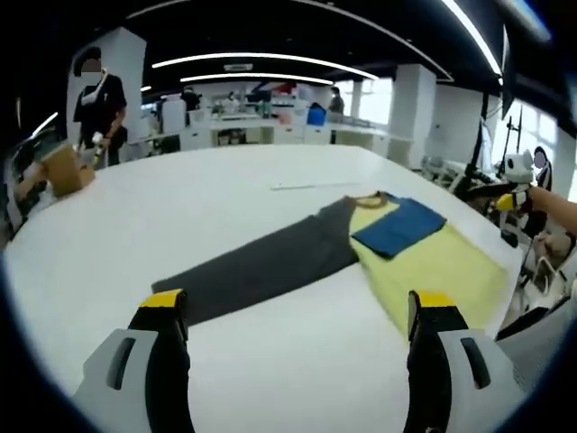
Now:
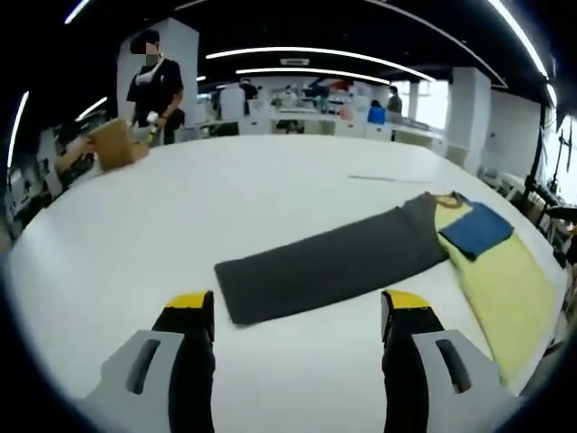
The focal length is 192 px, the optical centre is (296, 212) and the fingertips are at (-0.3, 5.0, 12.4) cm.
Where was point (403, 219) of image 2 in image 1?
[315, 227]
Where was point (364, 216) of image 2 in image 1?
[281, 226]
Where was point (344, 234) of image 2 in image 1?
[258, 246]
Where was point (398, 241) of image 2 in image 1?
[307, 249]
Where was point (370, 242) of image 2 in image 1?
[278, 252]
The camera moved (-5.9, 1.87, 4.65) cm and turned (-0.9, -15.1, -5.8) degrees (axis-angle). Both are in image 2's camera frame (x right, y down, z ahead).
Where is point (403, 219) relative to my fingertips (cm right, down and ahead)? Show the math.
In image 1: (315, 227)
Lens distortion: too large to triangulate
Depth ≈ 30.4 cm
Right of the camera ≈ 19.0 cm
Down from the camera ≈ 1.3 cm
From the fingertips = (right, down, depth) - fingertips = (19.0, 1.3, 30.4) - (-0.3, 5.0, 12.4) = (19.3, -3.7, 18.0) cm
Between the fingers? no
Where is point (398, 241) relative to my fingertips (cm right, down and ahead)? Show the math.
In image 1: (307, 249)
Lens distortion: too large to triangulate
Depth ≈ 25.6 cm
Right of the camera ≈ 15.3 cm
Down from the camera ≈ 4.3 cm
From the fingertips = (right, down, depth) - fingertips = (15.3, 4.3, 25.6) - (-0.3, 5.0, 12.4) = (15.6, -0.7, 13.2) cm
Between the fingers? no
